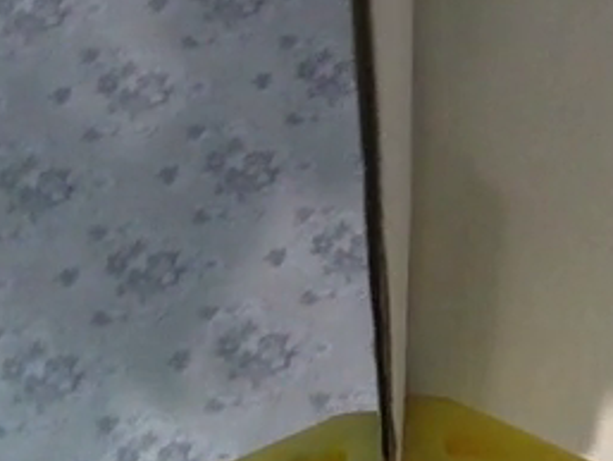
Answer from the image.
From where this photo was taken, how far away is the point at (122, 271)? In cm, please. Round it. 60
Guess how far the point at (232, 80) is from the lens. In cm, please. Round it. 62
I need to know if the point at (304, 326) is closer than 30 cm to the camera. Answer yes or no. no
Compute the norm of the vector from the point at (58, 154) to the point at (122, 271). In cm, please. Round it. 9
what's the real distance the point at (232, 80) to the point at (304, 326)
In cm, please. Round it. 17
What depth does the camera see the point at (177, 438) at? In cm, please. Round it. 60
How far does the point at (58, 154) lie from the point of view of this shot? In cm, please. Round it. 61
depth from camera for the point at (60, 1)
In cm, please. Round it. 62
